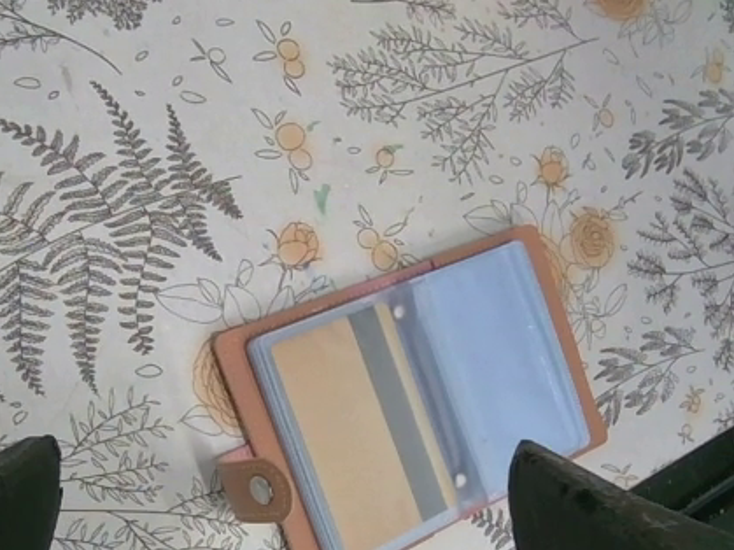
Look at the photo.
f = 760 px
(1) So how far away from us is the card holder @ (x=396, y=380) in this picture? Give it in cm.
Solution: I'd say 29.4 centimeters.
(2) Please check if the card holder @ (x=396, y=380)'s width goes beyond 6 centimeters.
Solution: Yes
